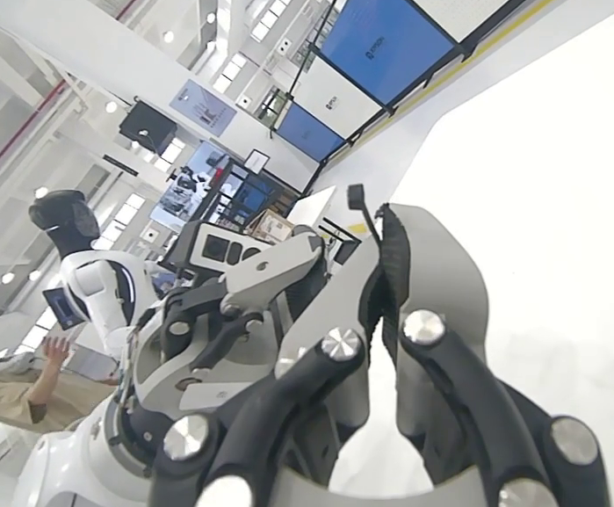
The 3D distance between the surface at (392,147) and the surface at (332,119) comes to 1.52m.
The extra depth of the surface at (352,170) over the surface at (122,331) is 2.63m.
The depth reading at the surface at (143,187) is 5.90m.
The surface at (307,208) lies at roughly 1.90m from the camera.
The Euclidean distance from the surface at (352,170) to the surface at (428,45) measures 1.48m.
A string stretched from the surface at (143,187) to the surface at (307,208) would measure 4.59m.
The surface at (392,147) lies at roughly 3.31m from the camera.
